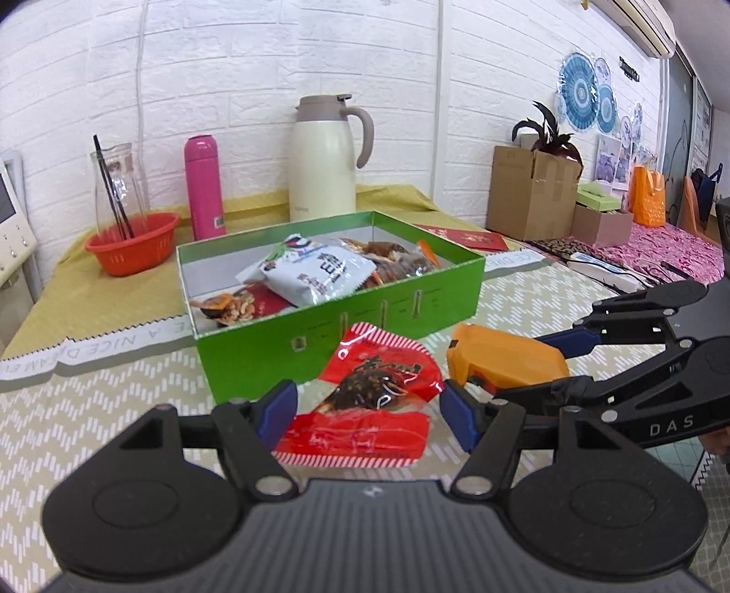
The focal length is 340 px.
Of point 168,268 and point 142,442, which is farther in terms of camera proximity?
point 168,268

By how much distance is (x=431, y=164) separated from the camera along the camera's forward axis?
80.8cm

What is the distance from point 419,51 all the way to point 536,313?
672 mm

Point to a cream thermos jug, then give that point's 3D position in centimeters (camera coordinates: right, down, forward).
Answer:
(327, 159), at (-6.9, -24.6, 57.6)

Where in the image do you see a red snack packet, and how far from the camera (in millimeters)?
(365, 402), 136 millimeters

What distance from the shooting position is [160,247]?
1.565ft

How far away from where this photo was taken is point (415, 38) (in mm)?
630

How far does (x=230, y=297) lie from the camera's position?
30.6 cm

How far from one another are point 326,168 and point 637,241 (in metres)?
1.256

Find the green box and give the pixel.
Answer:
(346, 319)

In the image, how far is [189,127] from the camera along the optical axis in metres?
0.536

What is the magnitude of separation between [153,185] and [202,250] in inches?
12.97

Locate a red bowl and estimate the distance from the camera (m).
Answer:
(132, 241), 0.417 m

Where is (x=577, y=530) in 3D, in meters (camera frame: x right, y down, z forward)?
(0.036, 0.040, 0.040)

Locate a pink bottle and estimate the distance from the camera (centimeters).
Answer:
[205, 186], 52.9 centimeters

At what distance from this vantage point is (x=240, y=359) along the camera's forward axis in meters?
0.225

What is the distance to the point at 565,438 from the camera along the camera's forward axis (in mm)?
72

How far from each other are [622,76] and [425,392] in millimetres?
1787

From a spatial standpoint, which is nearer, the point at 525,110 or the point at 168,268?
the point at 168,268

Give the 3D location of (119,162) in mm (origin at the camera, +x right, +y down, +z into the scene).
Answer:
(-393, -215, 408)

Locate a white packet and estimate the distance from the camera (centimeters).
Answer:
(315, 269), 27.7 centimeters

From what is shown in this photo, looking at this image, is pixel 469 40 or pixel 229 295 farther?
pixel 469 40

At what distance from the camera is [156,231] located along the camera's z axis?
448 millimetres
